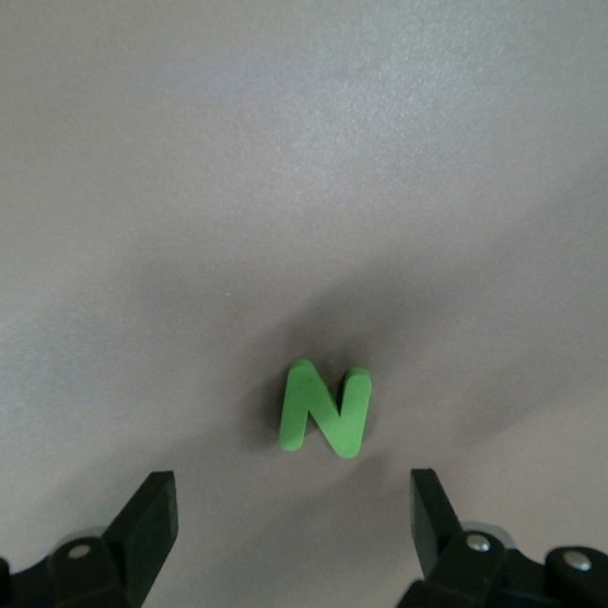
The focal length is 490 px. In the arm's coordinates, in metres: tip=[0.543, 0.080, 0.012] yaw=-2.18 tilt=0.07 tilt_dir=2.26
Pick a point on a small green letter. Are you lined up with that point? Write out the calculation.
Small green letter: pixel (307, 398)
Where the gripper would land: (297, 456)
Gap right in the image ≈ 0.004 m
Gap up in the image ≈ 0.025 m
Image right, in the arm's axes = (cos(yaw), sin(yaw)) = (cos(-2.18), sin(-2.18)) = (-0.572, -0.820)
Image up, in the arm's axes = (-sin(yaw), cos(yaw)) = (0.820, -0.572)
Move = gap right × image right + gap up × image up = 0.004 × (-0.572, -0.820) + 0.025 × (0.820, -0.572) = (0.018, -0.018) m
Target = tip + move = (0.543, 0.080) + (0.018, -0.018) = (0.561, 0.062) m
Length of the move = √(0.018² + (-0.018)²) = 0.025 m
Lined up (within 0.02 m)? 0.025 ≥ 0.02, so no
